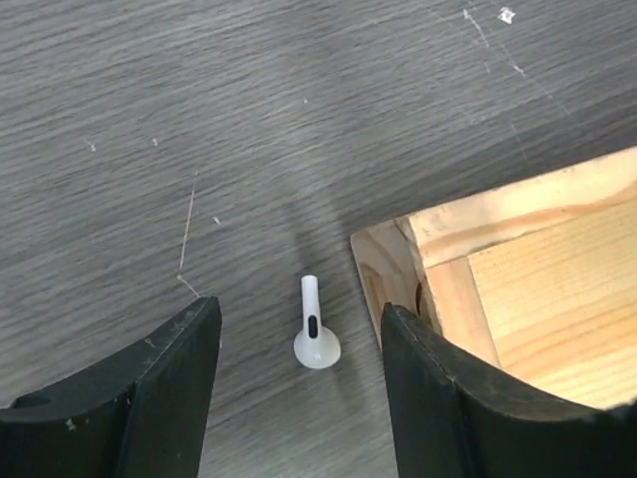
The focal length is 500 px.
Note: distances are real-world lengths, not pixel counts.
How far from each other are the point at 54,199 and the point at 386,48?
13.2 cm

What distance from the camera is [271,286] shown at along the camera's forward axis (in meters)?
0.172

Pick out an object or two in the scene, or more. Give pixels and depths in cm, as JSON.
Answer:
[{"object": "white stemmed earbud", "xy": [315, 331], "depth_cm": 16.8}]

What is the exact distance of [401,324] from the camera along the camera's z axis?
0.121 metres

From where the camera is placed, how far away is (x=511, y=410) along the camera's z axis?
0.067 meters

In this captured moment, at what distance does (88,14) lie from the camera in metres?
0.167

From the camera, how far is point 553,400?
0.078 metres

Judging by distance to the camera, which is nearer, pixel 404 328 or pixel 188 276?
pixel 404 328

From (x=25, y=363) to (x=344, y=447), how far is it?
0.109m

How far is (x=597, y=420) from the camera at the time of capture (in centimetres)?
4.2

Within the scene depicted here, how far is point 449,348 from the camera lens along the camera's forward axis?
0.341 ft

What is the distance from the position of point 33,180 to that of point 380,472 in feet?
0.507

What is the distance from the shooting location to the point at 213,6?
0.584 feet

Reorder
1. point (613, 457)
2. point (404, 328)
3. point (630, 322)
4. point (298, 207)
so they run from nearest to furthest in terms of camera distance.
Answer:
point (613, 457), point (404, 328), point (298, 207), point (630, 322)

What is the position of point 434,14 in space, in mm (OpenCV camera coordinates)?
(46, -90, 201)

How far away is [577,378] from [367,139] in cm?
12.4

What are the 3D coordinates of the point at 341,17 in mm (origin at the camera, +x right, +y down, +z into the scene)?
(8, -84, 190)

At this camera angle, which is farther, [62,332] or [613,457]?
[62,332]
